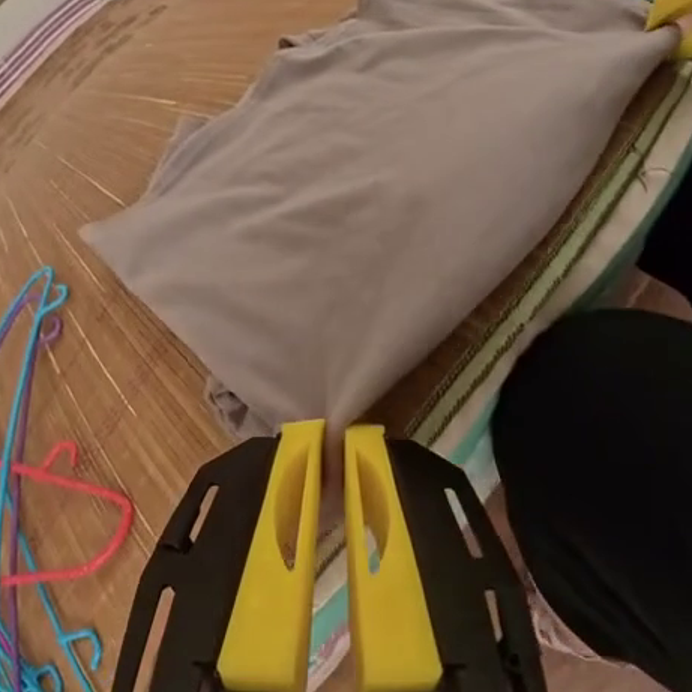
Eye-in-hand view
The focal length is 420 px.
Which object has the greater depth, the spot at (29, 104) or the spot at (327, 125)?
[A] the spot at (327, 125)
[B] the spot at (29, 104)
[B] the spot at (29, 104)

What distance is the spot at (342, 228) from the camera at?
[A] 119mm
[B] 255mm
[B] 255mm

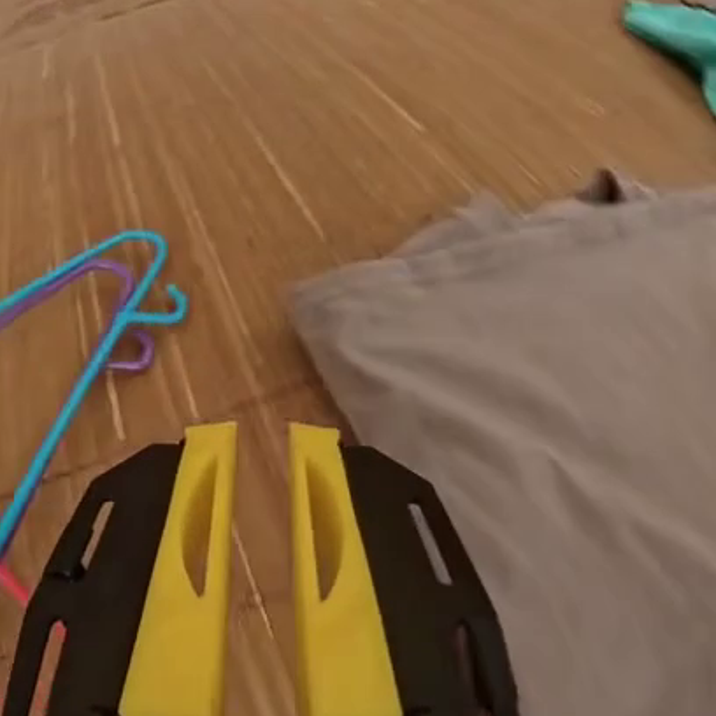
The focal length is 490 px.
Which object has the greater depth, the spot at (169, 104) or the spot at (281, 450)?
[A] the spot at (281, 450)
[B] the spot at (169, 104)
[B] the spot at (169, 104)

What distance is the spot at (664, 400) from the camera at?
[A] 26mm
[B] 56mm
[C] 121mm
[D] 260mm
[D] 260mm

